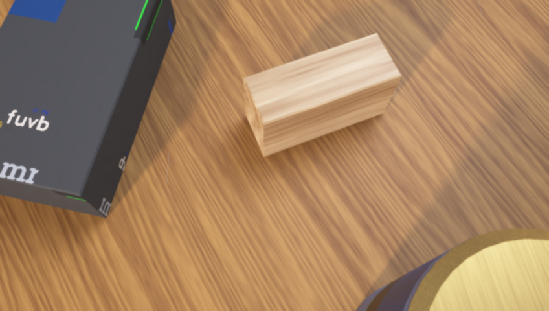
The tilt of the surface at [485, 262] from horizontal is 0 degrees.
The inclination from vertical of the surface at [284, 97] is 90 degrees.
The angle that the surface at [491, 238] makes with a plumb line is 45 degrees.
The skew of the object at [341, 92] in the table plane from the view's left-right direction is 22 degrees.
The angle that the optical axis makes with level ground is 68 degrees.
